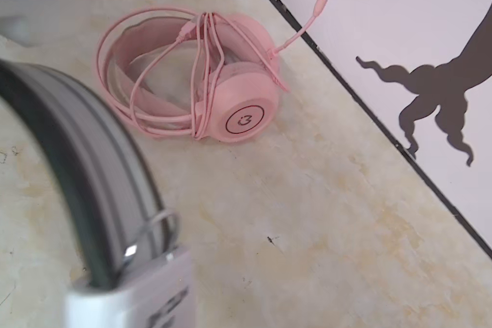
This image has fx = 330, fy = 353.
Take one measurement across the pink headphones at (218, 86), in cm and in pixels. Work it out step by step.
True size ≈ 15.8 cm
Edge pixels: (210, 12), (224, 141)
Size in pixels = √((224 − 210)² + (141 − 12)²) = 130 px
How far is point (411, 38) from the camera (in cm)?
50.4
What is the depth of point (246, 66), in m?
0.371
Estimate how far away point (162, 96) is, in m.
0.435
